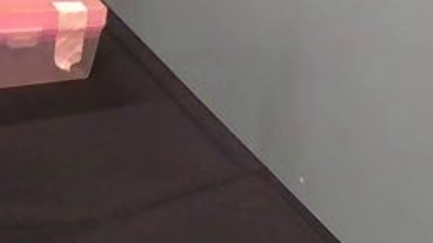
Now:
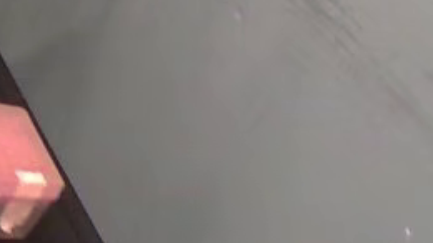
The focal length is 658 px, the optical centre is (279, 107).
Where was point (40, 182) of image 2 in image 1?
[81, 10]
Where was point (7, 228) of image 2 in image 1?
[65, 67]
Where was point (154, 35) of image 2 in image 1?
out of view
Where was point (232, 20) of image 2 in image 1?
out of view
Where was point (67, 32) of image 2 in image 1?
out of view
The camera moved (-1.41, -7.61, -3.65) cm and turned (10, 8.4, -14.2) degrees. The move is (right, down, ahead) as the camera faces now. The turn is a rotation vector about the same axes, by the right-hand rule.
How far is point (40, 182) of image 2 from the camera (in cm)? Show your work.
In image 1: (81, 10)
Lens distortion: small
Without the rotation = (81, 10) rotated by (-10, -8.4, 14.2) degrees = (-7, 63)
Shift in y = 63 - 182 = -119 px
Pixels from centre = 63 - 107 = -44 px
Depth = (focal length * move down - pixels from centre * move ahead) / shift = (658 * (-7.61) - (-44) * (-3.65)) / (-119) = (-5007.38 - 160.6) / (-119) = -5167.98 / (-119) = 43.4 cm
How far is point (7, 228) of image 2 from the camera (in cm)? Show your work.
In image 1: (65, 67)
Lens distortion: small
Without the rotation = (65, 67) rotated by (-10, -8.4, 14.2) degrees = (-43, 115)
Shift in y = 115 - 228 = -113 px
Pixels from centre = 115 - 107 = 8 px
Depth = (focal length * move down - pixels from centre * move ahead) / shift = (658 * (-7.61) - 8 * (-3.65)) / (-113) = (-5007.38 - (-29.2)) / (-113) = -4978.18 / (-113) = 44.1 cm
